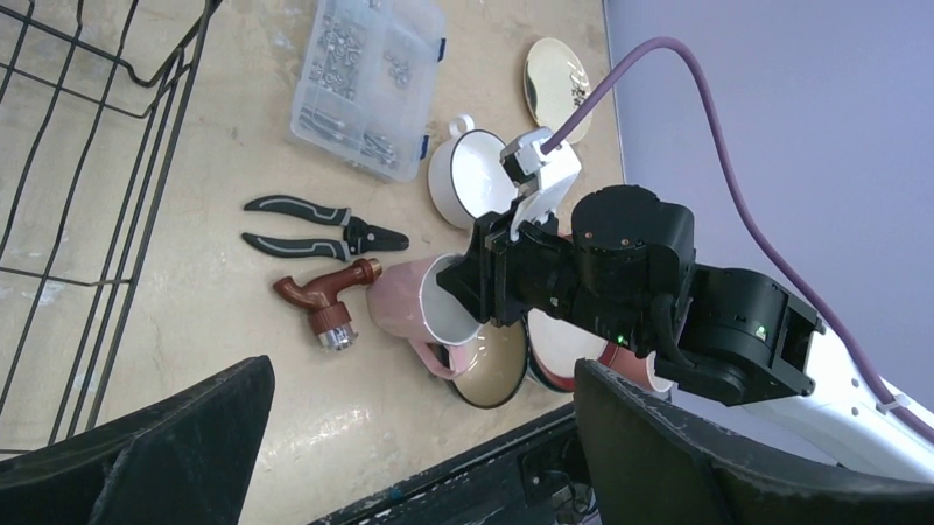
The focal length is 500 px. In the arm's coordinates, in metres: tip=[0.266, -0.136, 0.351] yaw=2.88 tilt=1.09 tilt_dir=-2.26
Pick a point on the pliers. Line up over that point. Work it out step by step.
Pliers: at (365, 238)
Spot straight below the gripper: (176, 343)
Offset right in the picture ~ 0.169 m
Offset up in the picture ~ 0.107 m
Picture right, in the arm's axes = (cos(yaw), sin(yaw)) = (cos(2.88), sin(2.88)) = (-0.966, 0.259)
Picture up, in the arm's axes = (-sin(yaw), cos(yaw)) = (-0.259, -0.966)
Move = offset right * picture right + offset up * picture up = 0.169 * (-0.966, 0.259) + 0.107 * (-0.259, -0.966) = (-0.191, -0.060) m
Target = tip + move = (0.266, -0.136) + (-0.191, -0.060) = (0.075, -0.196) m
Length of the move = sqrt((-0.191)**2 + (-0.060)**2) = 0.200 m
Lined up to begin with (within 0.02 m)? 0.200 >= 0.02, so no
